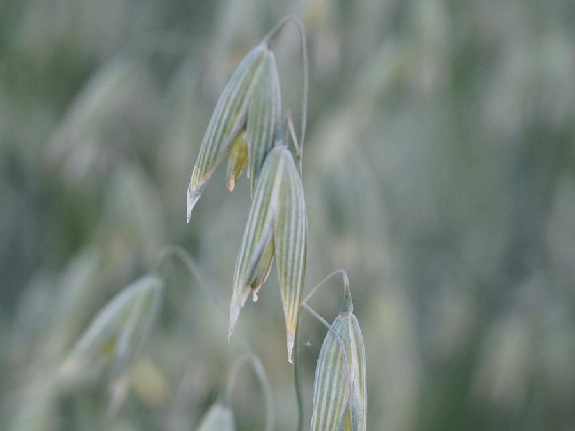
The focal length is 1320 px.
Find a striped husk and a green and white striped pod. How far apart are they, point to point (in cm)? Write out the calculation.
Striped husk: pixel (274, 240), depth ~ 14.7 cm
Green and white striped pod: pixel (338, 388), depth ~ 14.3 cm
Difference across the image ~ 1.8 cm
Depth difference = 14.7 - 14.3 = 0.4 cm
Total distance = sqrt(difference across the image**2 + depth difference**2) = sqrt(1.8**2 + 0.4**2) = 1.8 cm
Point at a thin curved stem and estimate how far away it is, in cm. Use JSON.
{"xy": [304, 75], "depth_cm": 14.0}
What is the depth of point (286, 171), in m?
0.146
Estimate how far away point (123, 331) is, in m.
0.193
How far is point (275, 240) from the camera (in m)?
0.146
